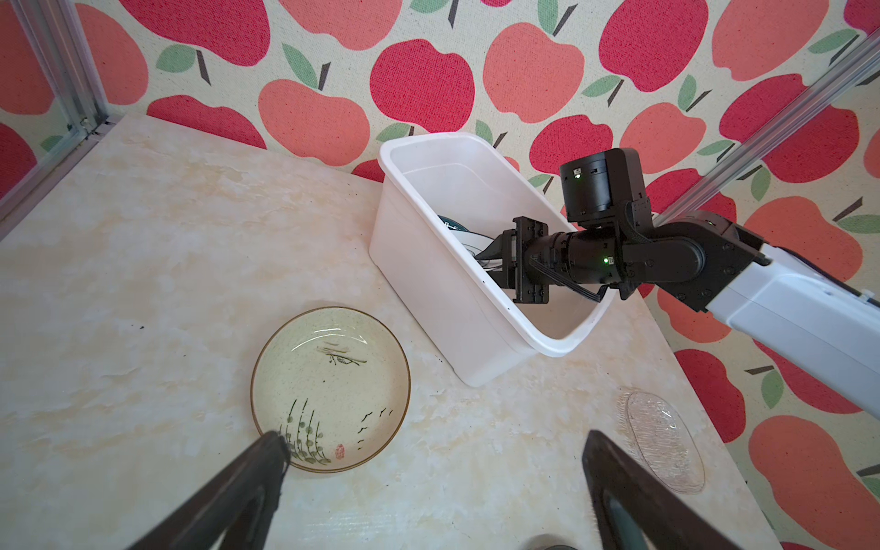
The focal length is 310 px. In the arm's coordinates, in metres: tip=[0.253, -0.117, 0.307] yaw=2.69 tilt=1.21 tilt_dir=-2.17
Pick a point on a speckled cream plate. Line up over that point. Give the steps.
Speckled cream plate: at (331, 371)
Going straight down, the gripper lands at: (320, 523)
Offset right in the image ≈ -0.020 m (measured in the arm's xy plane; from this camera angle, the point appears right of the landing spot)
Offset up in the image ≈ 0.139 m
Image right, in the arm's axes = (cos(yaw), sin(yaw)) = (cos(2.69), sin(2.69)) = (-0.900, 0.436)
Image up, in the arm's axes = (-sin(yaw), cos(yaw)) = (-0.436, -0.900)
Move = offset right * image right + offset up * image up = -0.020 * (-0.900, 0.436) + 0.139 * (-0.436, -0.900) = (-0.043, -0.134) m
New position = tip + move = (0.253, -0.117) + (-0.043, -0.134) = (0.210, -0.251) m
Length of the move = sqrt((-0.043)^2 + (-0.134)^2) = 0.141 m
Lined up already (within 0.02 m)? 0.141 >= 0.02, so no
